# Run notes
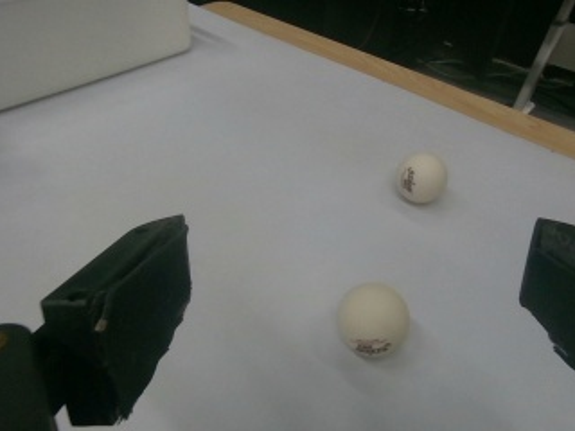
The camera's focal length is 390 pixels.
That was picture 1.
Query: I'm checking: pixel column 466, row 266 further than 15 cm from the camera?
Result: yes
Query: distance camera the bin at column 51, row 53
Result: 38.9 cm
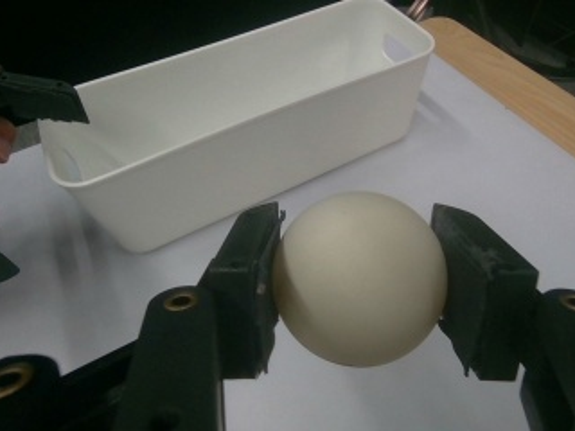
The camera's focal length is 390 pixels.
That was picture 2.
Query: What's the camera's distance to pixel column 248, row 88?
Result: 34.6 cm
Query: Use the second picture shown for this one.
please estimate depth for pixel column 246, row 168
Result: 28.3 cm
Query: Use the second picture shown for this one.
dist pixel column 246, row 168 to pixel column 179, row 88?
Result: 9.4 cm
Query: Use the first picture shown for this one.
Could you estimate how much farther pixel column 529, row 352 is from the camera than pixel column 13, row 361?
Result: 16.5 cm
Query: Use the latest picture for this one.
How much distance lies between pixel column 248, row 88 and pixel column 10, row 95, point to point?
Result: 17.7 cm
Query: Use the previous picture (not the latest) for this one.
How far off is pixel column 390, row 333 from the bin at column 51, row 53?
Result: 40.1 cm
